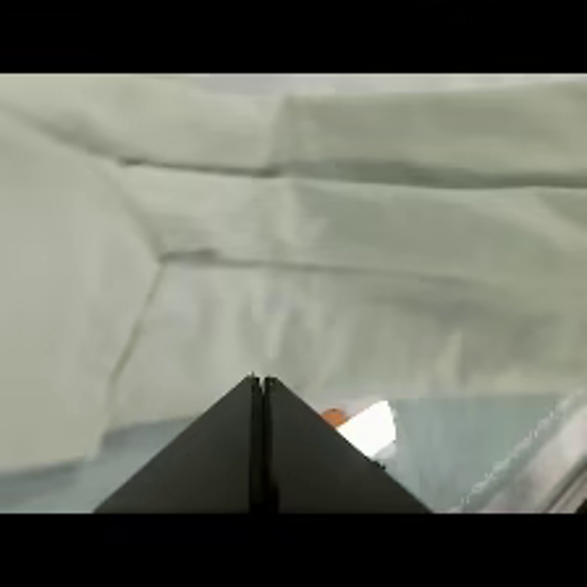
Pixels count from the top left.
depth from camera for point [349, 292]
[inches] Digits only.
15.7
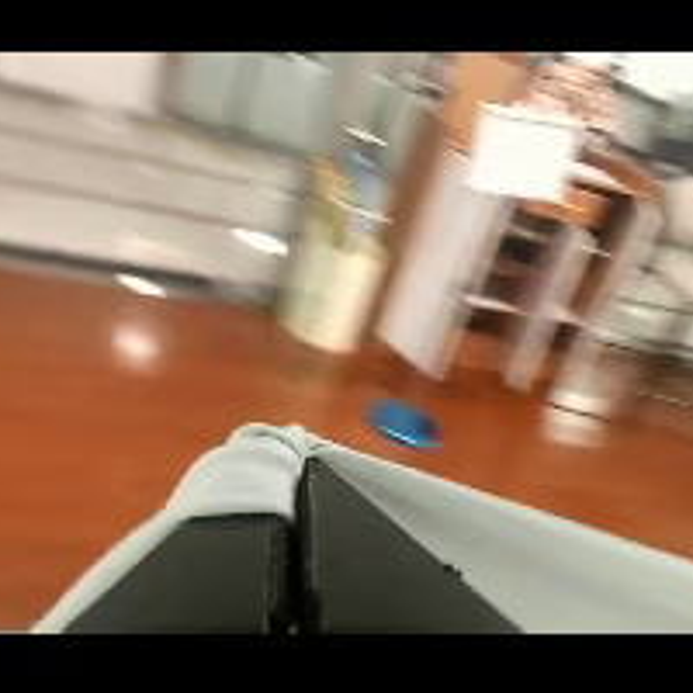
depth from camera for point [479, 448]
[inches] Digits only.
53.7
